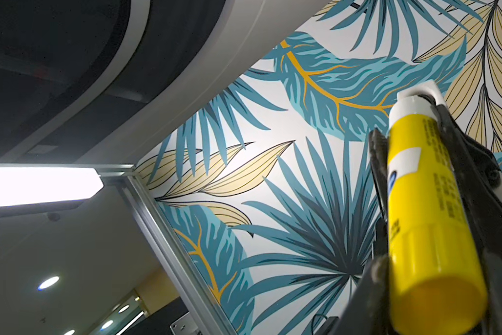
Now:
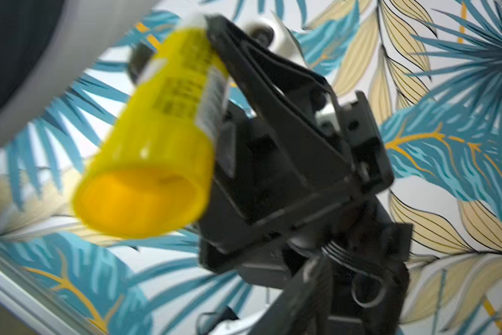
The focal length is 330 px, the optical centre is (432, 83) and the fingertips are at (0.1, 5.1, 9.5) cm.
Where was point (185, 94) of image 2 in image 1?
[452, 194]
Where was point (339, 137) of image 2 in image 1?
out of view
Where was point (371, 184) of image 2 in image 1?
out of view
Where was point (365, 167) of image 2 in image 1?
out of view
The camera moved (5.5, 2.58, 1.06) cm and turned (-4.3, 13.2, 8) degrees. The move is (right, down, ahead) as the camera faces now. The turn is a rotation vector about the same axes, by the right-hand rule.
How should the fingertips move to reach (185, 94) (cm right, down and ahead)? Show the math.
Match in image 1: (452, 194)
Lens distortion: small
With the camera's turn undone = (452, 194) rotated by (4.3, -13.2, -8) degrees = (389, 169)
Shift in x = 389 - 185 = 204 px
Pixels from centre = 389 - 432 = -43 px
Depth = (focal length × move right - pixels from centre × move ahead) / shift = (330 × 5.5 - (-43) × 1.06) / 204 = (1815 - (-45.58)) / 204 = 1860.58 / 204 = 9.1 cm
Right of the camera = (x - centre x) × depth / focal length = (185 - 432) × 9.1 / 330 = -6.8 cm
Down from the camera = (y - centre y) × depth / focal length = (94 - 83) × 9.1 / 330 = 0.3 cm
Offset = (right, down, depth) - fingertips = (-6.8, 0.3, 9.1) - (0.1, 5.1, 9.5) = (-6.9, -4.8, -0.4) cm
If I closed now, would that point be between the fingertips? no
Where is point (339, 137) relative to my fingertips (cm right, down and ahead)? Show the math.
Match in image 1: out of view, so can't triangulate
Depth ≈ 16.5 cm
Right of the camera ≈ -4.7 cm
Down from the camera ≈ 2.5 cm
Offset = (right, down, depth) - fingertips = (-4.7, 2.5, 16.5) - (0.1, 5.1, 9.5) = (-4.8, -2.6, 7.0) cm
If I closed now, would that point be between the fingertips? no
